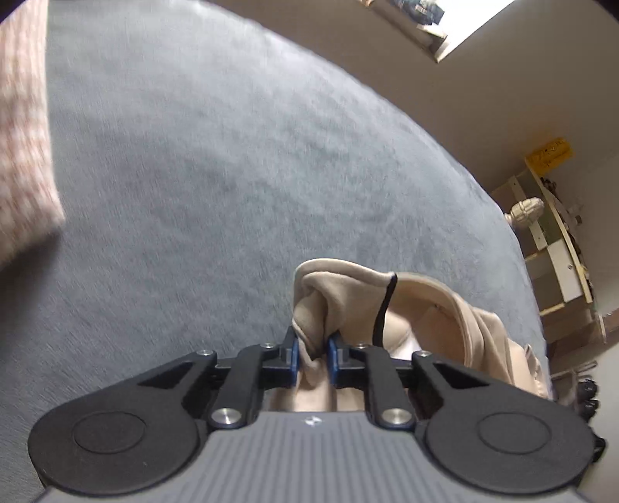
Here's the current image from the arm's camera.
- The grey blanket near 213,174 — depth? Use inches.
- roughly 7.2 inches
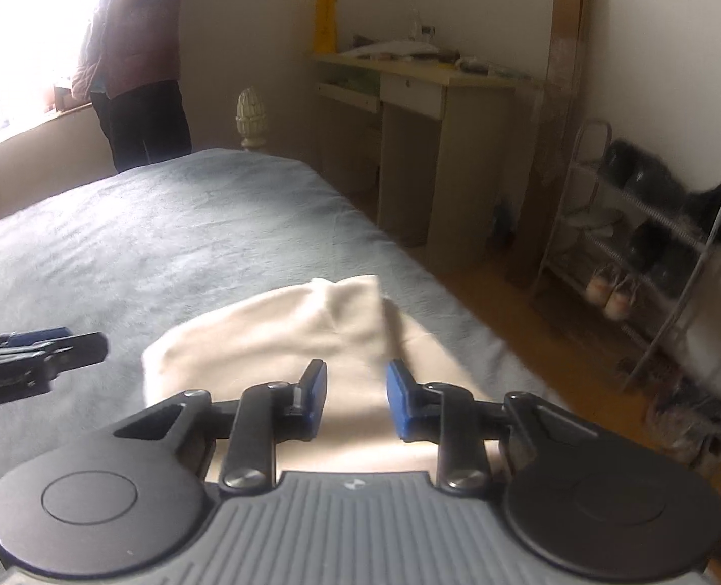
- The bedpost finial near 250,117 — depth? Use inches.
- roughly 33.5 inches
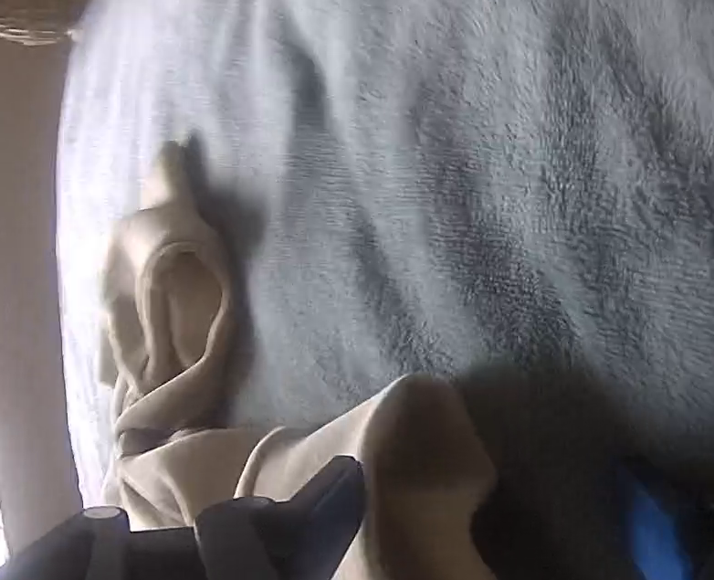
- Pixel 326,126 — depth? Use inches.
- roughly 8.6 inches
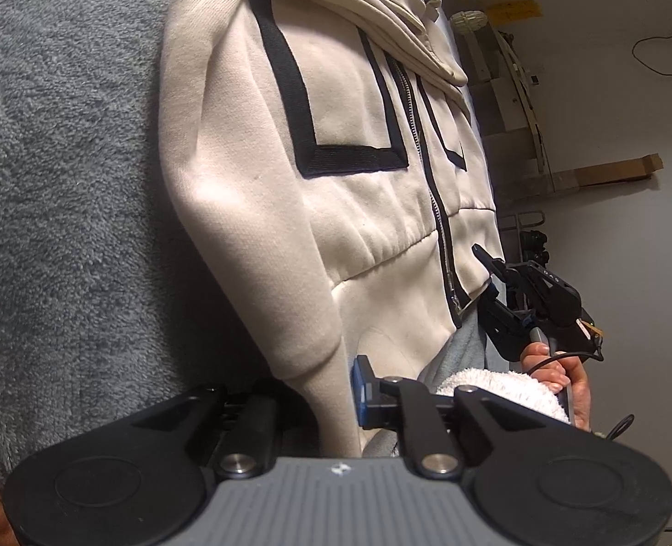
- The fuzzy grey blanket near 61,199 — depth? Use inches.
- roughly 3.3 inches
